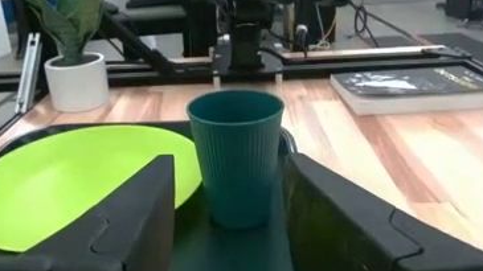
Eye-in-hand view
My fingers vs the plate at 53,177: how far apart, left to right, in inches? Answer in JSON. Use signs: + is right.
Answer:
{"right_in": -6.5}
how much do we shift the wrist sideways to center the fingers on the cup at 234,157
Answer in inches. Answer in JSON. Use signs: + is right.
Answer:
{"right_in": 1.0}
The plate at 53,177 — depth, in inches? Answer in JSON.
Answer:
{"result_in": 18.9}
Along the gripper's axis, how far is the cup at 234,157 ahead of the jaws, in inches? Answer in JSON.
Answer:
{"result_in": 8.1}
